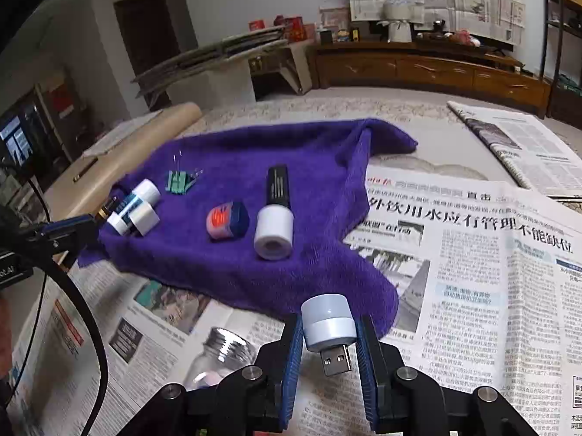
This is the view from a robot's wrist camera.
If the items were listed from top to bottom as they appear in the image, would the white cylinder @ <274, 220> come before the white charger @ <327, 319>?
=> yes
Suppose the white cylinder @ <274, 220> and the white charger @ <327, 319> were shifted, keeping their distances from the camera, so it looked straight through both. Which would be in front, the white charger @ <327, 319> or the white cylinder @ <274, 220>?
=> the white charger
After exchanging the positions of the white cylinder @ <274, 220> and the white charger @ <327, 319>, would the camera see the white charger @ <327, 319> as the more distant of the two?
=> yes
